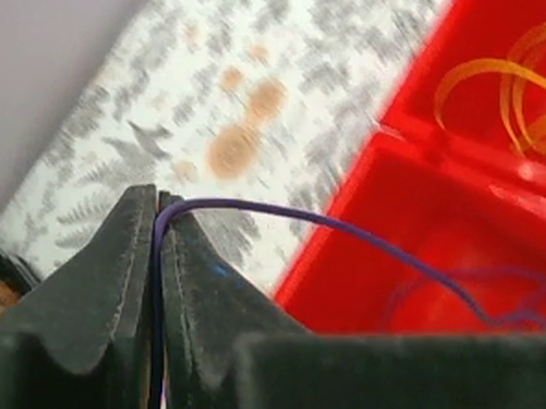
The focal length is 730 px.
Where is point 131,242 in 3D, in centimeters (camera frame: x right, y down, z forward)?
(-2.1, 0.6, 10.9)

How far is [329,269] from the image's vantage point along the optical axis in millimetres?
350

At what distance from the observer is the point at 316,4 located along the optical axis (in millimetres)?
497

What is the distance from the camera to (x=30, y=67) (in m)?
0.558

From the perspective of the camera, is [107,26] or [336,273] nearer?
[336,273]

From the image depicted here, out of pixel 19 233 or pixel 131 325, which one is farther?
pixel 19 233

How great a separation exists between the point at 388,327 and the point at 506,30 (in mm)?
161

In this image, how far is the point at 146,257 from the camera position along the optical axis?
0.104 metres

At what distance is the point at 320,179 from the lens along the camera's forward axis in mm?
447

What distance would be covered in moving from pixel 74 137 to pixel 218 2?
6.41 inches

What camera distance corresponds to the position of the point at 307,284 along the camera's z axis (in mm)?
343

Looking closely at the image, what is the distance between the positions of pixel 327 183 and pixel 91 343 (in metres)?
0.376

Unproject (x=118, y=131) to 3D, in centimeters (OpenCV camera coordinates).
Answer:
(-12.1, -5.7, 55.9)

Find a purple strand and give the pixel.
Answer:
[327, 218]

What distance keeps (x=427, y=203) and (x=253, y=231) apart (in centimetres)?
12.0

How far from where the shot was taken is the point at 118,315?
8.3 cm

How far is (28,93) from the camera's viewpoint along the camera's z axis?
22.35 inches

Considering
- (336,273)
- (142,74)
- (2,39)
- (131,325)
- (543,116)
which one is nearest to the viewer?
(131,325)
